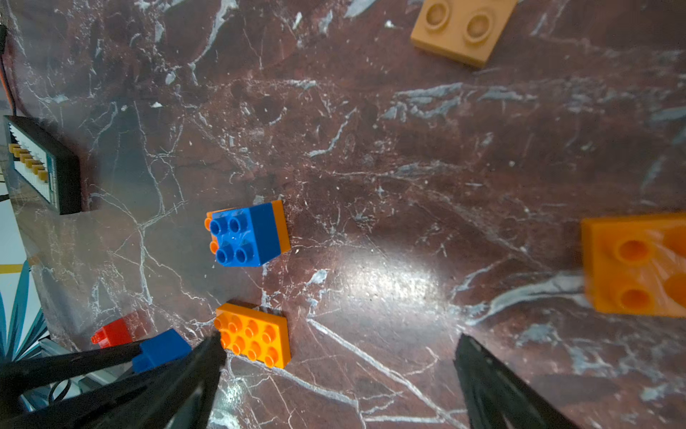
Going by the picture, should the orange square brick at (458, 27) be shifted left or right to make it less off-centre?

left

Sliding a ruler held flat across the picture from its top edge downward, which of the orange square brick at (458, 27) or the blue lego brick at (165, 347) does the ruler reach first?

the orange square brick

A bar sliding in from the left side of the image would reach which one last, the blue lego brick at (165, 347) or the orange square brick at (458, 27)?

the orange square brick

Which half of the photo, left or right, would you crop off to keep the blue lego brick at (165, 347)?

right

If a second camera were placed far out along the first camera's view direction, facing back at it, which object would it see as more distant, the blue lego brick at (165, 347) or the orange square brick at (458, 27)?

the orange square brick

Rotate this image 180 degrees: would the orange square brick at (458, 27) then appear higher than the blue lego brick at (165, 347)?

no

